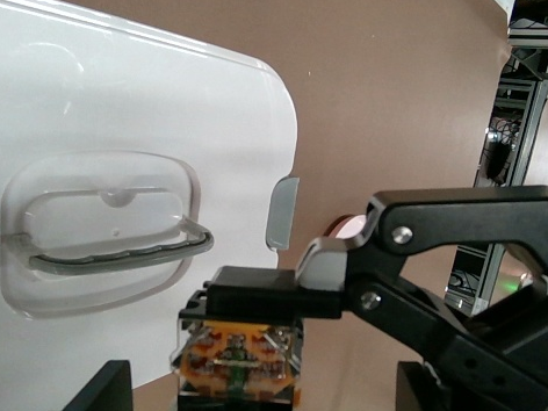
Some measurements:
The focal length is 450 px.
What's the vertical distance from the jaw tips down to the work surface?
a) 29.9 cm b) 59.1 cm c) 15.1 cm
a
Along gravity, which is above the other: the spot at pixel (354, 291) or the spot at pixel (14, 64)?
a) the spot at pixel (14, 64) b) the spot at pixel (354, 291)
b
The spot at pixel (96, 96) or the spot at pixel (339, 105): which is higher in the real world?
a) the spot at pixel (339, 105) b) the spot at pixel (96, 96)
b
